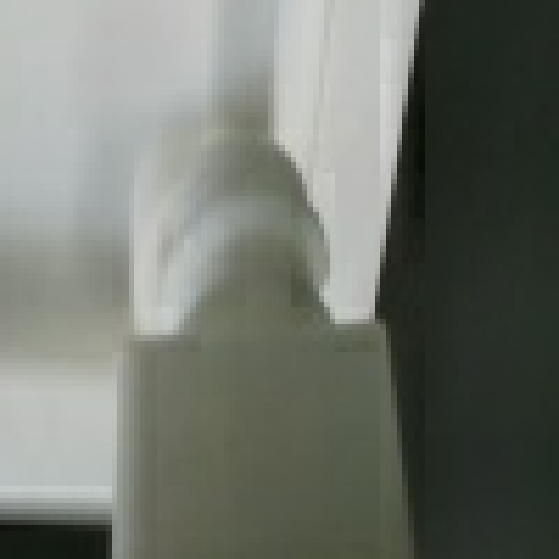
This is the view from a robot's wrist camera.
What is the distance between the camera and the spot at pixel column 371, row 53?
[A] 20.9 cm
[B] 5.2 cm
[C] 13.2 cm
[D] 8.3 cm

A

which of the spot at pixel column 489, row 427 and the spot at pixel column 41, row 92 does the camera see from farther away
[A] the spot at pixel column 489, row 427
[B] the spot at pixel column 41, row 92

A

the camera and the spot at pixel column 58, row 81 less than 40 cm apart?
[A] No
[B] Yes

B

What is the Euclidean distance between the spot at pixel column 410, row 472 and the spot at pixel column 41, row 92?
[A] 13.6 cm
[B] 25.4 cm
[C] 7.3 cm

A

